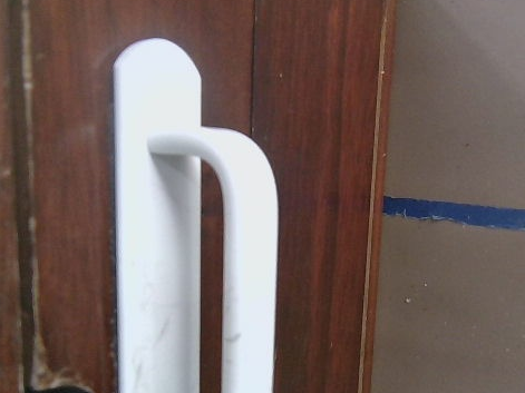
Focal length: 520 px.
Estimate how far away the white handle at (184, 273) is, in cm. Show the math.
Actual size ≈ 3.9 cm
Edge pixels: (118, 274), (275, 273)
Size in pixels = √((275 − 118)² + (274 − 273)²) = 157 px
Depth = focal length × actual size / size in pixels = 520 × 3.9 / 157 = 12.9 cm
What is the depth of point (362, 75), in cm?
23.7
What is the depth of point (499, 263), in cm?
24.3
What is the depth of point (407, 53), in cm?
25.8
